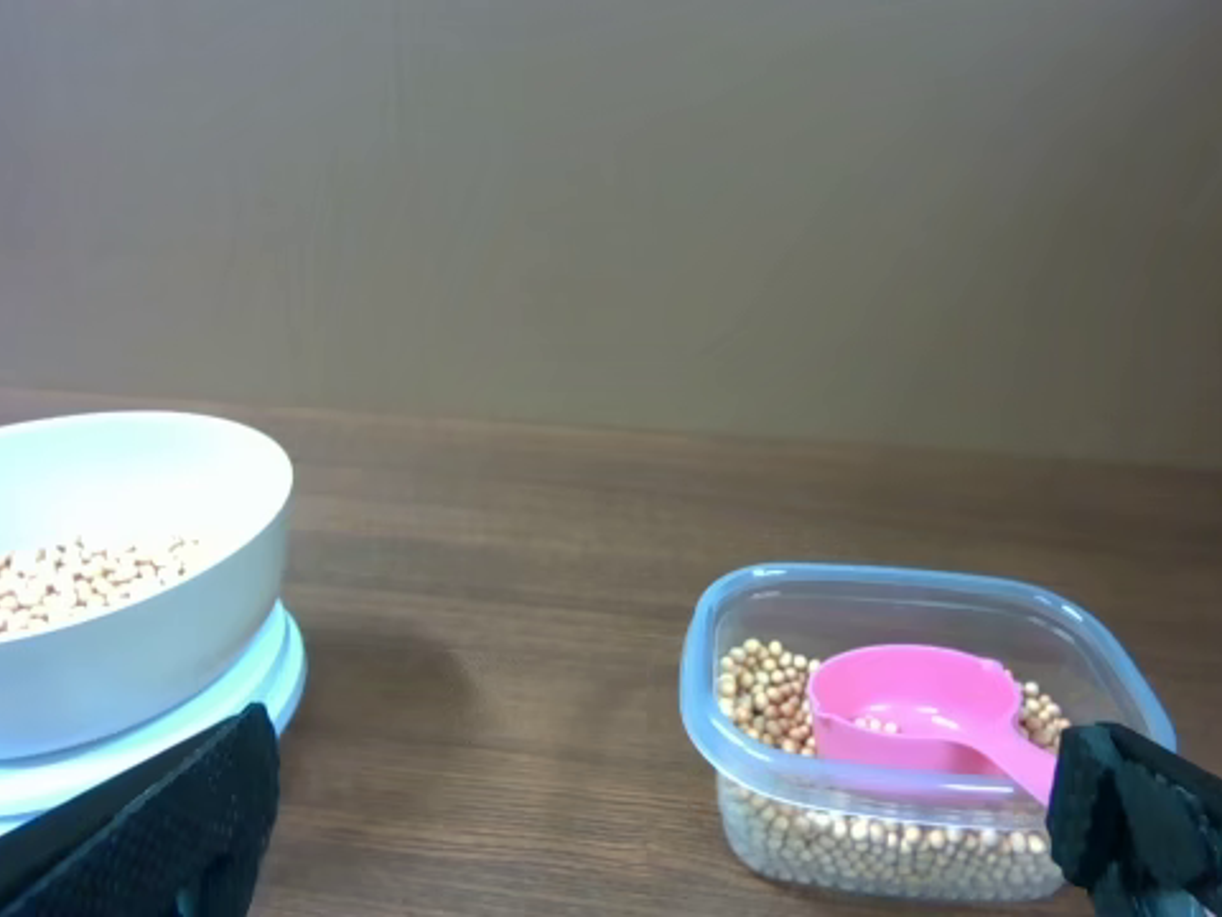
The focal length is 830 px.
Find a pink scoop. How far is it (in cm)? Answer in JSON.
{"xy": [927, 689], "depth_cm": 32.0}
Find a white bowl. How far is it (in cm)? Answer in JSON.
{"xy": [131, 475], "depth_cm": 36.7}
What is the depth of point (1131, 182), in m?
0.545
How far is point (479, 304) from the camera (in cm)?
60.1
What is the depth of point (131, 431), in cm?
36.4
